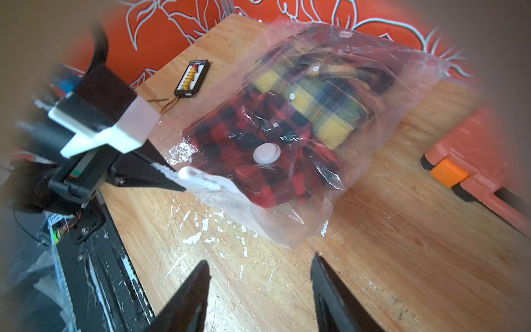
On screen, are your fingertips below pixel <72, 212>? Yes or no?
yes
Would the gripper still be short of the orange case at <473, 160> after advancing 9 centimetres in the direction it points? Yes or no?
yes
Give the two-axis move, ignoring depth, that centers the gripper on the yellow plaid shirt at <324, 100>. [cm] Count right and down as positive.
11.8, -2.9
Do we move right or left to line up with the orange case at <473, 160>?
right
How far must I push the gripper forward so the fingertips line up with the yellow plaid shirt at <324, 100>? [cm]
30.1
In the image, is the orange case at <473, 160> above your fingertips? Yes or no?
yes
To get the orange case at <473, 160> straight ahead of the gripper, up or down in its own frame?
down
